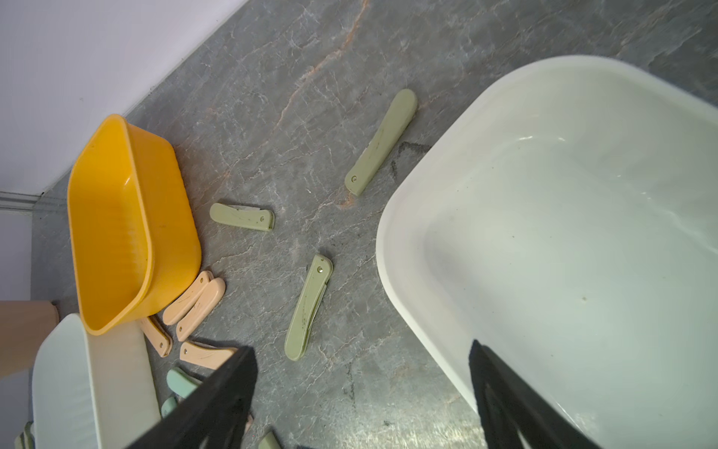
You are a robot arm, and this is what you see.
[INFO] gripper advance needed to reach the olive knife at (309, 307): 11.6 cm
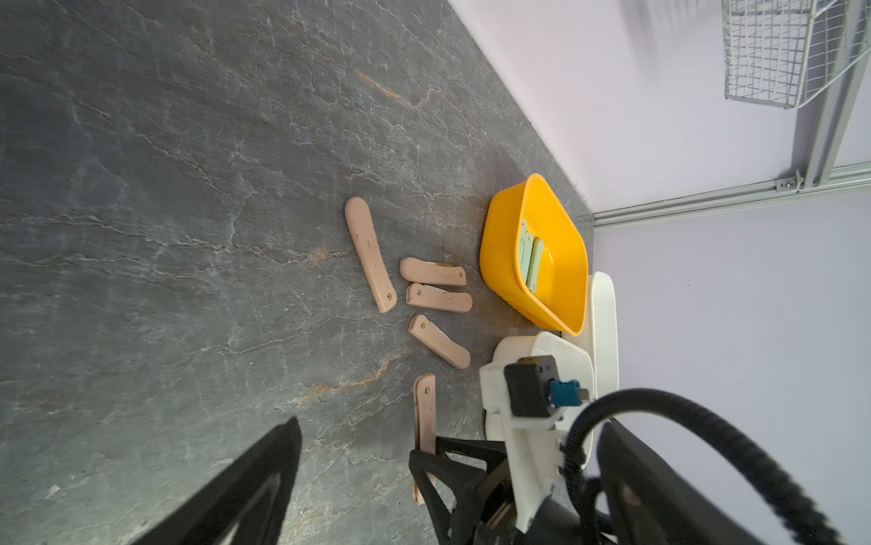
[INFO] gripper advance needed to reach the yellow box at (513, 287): 26.4 cm
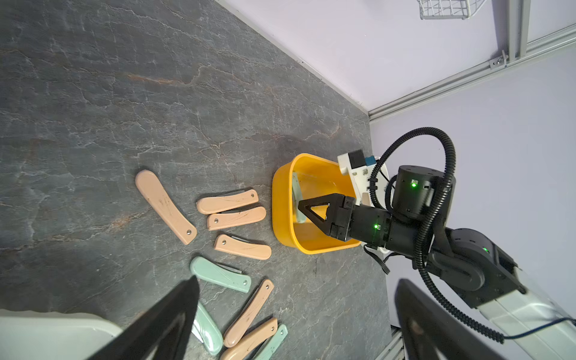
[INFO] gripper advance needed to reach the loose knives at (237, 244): 17.0 cm
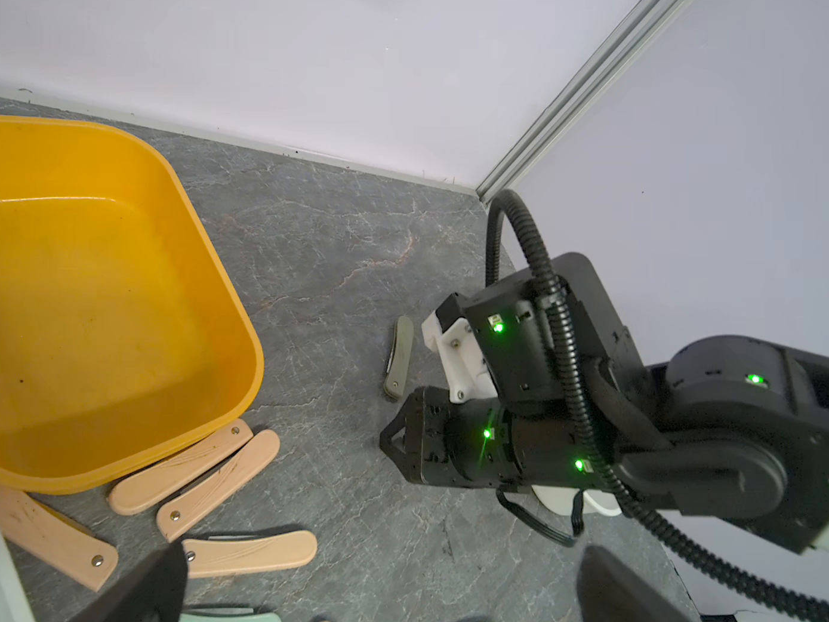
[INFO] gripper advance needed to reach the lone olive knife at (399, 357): 33.2 cm
